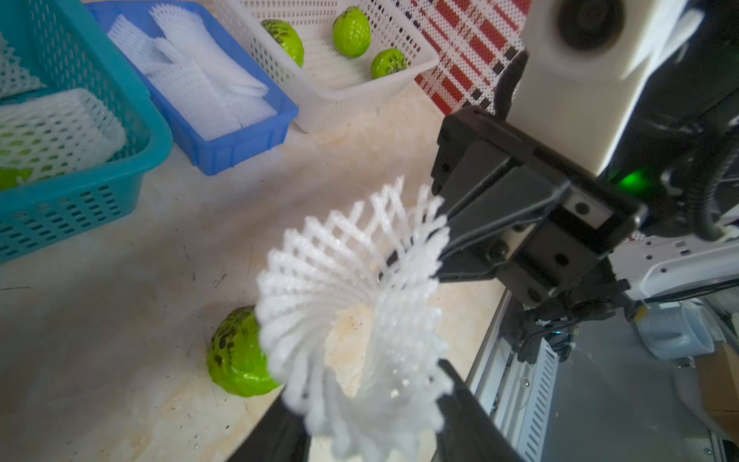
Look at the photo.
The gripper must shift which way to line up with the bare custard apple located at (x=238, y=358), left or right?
left
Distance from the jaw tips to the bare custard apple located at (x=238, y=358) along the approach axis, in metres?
0.069 metres
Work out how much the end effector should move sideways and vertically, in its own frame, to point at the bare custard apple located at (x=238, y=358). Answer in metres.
0.101 metres to the left, 0.080 metres down
